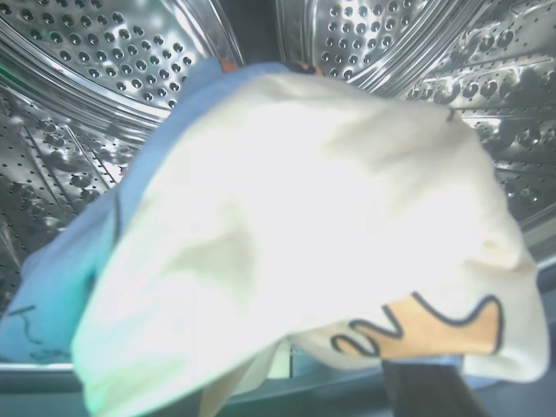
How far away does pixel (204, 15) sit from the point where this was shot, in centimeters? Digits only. 26.8
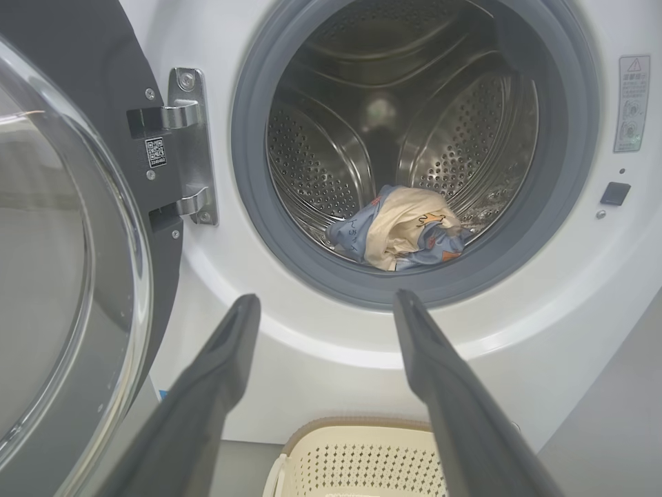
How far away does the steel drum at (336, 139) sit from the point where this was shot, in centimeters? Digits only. 66.5
